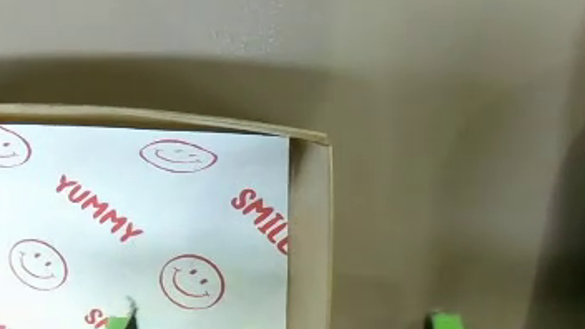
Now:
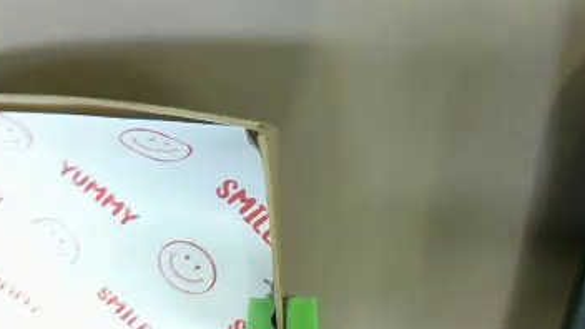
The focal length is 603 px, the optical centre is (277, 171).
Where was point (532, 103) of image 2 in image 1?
[547, 158]
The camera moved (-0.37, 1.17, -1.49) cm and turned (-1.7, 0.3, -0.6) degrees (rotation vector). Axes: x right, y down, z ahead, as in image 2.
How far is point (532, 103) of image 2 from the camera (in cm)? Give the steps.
Same point in image 1: (547, 158)
Lens distortion: too large to triangulate
Depth by eye ~ 15.2 cm
